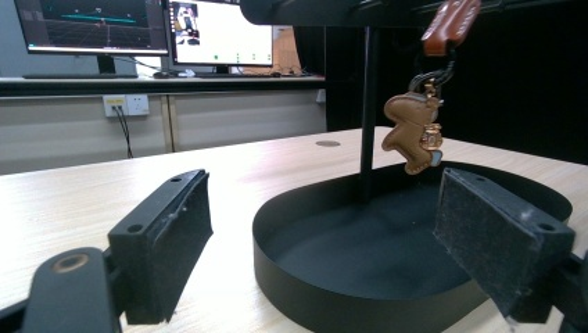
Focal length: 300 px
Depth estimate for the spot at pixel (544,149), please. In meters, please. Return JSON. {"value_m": 0.847}
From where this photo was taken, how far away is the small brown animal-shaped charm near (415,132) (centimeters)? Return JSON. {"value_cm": 21.5}
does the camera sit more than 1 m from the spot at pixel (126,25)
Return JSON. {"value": true}
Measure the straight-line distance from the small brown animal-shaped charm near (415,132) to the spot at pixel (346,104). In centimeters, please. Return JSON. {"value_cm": 140.3}
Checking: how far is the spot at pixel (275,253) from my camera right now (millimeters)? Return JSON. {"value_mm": 226}
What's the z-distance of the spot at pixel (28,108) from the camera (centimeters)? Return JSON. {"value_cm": 111.3}
